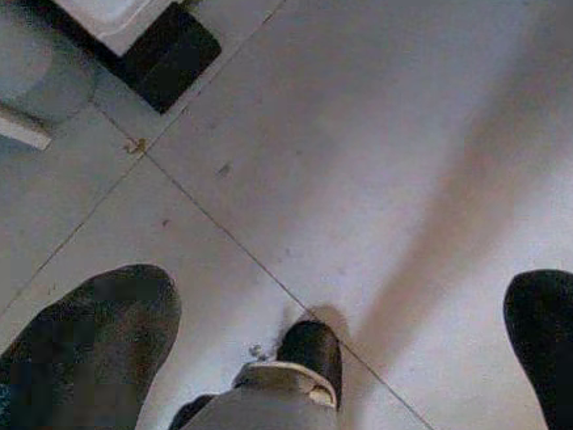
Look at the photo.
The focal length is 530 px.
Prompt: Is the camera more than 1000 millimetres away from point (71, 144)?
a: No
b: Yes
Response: a

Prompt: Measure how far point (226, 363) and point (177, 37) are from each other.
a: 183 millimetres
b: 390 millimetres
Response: b

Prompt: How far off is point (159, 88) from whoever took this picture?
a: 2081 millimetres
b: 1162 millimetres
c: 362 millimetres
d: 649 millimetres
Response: d

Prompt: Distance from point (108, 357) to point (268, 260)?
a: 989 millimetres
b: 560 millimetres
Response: b

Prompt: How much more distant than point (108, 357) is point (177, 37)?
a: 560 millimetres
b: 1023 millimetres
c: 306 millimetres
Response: a

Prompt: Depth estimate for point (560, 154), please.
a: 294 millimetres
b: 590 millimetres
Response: b

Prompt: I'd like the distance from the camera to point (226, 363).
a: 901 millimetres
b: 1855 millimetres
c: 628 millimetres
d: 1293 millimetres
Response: c

